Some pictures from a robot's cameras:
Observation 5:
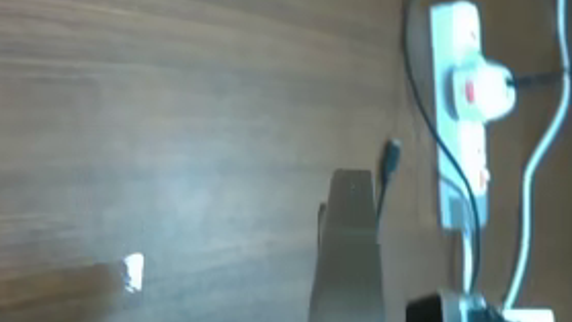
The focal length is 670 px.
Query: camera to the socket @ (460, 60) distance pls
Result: 58.0 centimeters
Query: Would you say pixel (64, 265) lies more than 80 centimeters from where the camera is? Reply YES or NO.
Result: NO
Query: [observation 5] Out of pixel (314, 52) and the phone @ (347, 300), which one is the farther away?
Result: pixel (314, 52)
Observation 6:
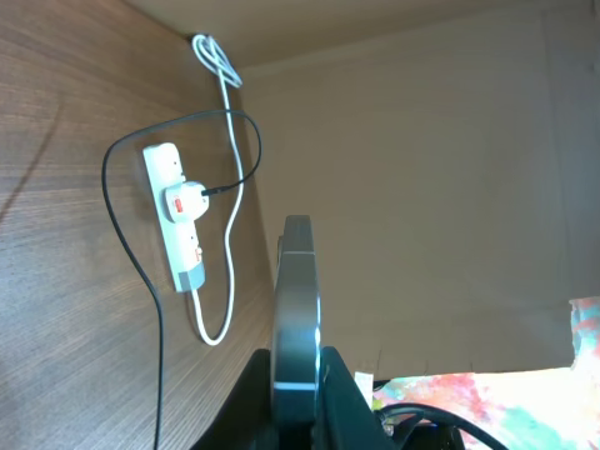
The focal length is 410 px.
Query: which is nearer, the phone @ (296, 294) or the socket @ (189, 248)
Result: the phone
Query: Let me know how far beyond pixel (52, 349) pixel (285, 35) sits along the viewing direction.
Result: 41.0 centimeters
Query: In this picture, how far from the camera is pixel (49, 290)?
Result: 35.3 centimeters
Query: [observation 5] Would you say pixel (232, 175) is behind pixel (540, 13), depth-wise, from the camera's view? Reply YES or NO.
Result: NO
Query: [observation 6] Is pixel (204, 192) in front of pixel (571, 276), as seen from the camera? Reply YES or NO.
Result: YES
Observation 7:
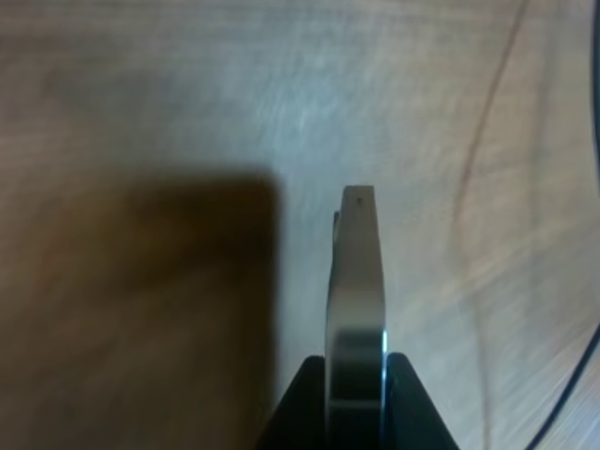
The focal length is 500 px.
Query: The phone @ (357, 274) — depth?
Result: 8.1 centimeters
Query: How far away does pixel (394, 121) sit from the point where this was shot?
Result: 14.8 centimeters
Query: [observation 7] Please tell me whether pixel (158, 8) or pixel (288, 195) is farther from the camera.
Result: pixel (288, 195)
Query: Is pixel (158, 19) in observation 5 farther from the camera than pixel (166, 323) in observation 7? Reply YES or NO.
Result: YES
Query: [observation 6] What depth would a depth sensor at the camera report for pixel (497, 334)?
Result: 89.9 centimeters
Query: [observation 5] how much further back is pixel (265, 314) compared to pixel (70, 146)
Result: 9.5 centimeters
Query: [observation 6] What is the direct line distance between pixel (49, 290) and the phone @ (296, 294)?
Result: 35.6 centimeters
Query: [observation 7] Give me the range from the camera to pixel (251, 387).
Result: 13.6 centimeters
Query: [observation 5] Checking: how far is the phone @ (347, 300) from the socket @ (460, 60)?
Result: 53.5 centimeters
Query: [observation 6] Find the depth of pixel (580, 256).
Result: 82.9 centimeters
